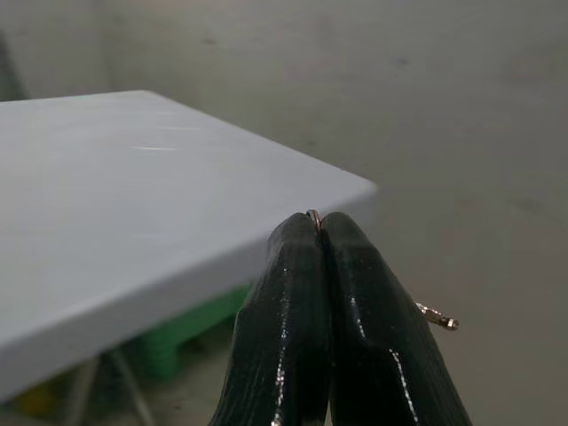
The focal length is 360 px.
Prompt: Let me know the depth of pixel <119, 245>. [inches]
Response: 12.2 in

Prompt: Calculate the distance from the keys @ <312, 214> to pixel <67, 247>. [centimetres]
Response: 28.3 cm

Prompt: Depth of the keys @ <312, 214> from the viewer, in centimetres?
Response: 10.0 cm

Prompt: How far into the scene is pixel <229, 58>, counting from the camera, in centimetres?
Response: 92.5 cm

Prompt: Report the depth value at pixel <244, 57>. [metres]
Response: 0.885 m

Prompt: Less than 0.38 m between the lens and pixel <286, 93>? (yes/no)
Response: no

